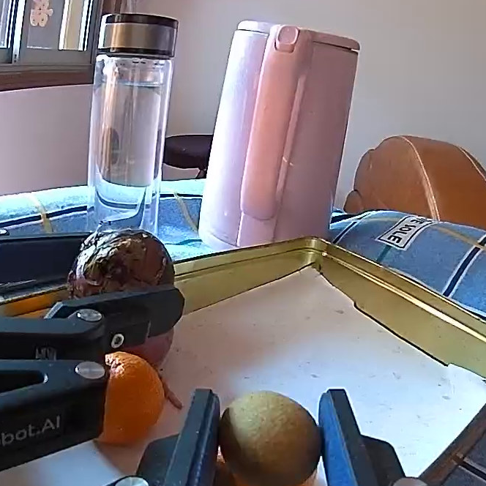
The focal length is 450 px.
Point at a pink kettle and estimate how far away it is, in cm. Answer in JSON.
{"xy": [282, 121], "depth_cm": 32.3}
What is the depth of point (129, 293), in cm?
14.5
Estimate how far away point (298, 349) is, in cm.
29.5
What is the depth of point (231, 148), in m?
0.404
